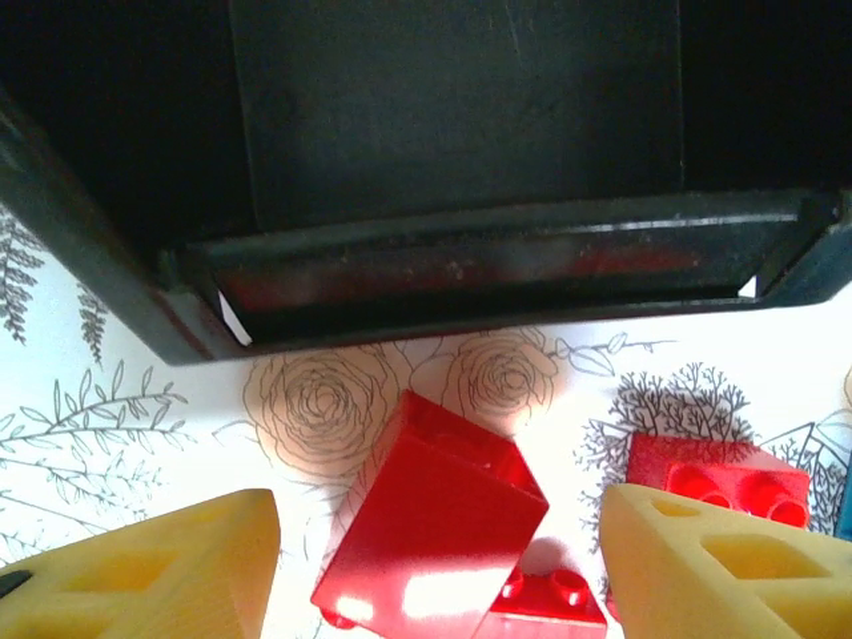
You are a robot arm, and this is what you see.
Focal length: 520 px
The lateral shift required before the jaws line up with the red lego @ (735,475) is 0.063 m right.
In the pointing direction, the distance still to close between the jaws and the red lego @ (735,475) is 0.015 m.
